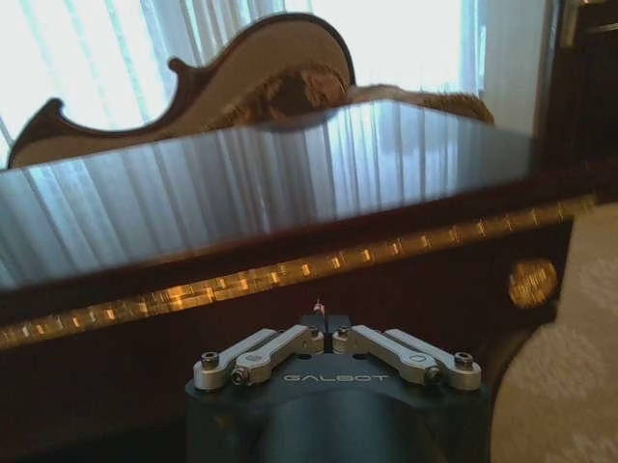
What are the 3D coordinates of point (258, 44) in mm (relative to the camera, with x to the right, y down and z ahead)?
(-199, -836, 1658)

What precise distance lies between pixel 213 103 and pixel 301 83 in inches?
16.73

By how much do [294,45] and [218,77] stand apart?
36.4 cm

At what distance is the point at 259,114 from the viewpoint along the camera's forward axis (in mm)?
1555

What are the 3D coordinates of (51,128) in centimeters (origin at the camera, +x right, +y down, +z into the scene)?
(-109.8, -46.0, 163.5)

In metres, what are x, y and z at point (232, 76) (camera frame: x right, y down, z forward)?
(-0.318, -0.704, 1.682)

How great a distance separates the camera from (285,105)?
1.557 m

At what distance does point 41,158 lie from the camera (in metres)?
1.634

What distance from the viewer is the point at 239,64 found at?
167.3 cm

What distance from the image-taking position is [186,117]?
5.588 ft

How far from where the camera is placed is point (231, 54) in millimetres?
1674

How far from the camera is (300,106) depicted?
1.556 meters

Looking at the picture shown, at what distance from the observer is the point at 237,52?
5.473 ft

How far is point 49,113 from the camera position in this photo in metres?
1.625
